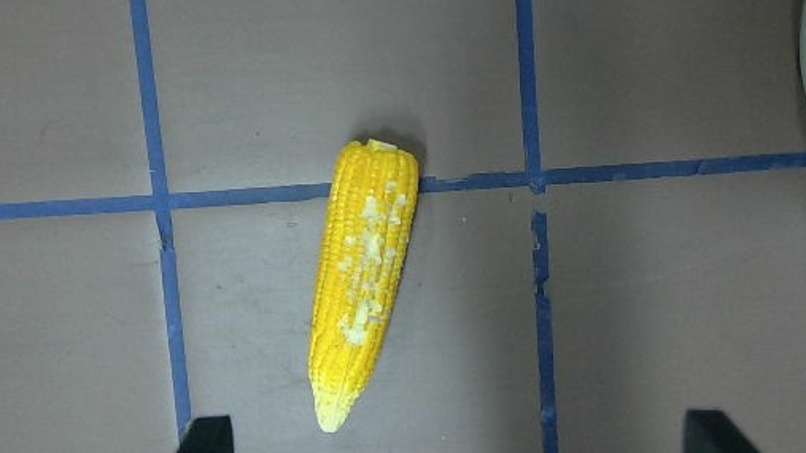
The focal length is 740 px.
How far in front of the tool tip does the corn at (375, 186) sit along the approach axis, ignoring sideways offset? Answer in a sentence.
The approach-axis offset between the TCP and the corn is 265 mm.
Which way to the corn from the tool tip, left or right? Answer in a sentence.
The side of the gripper that the corn is on is the left.
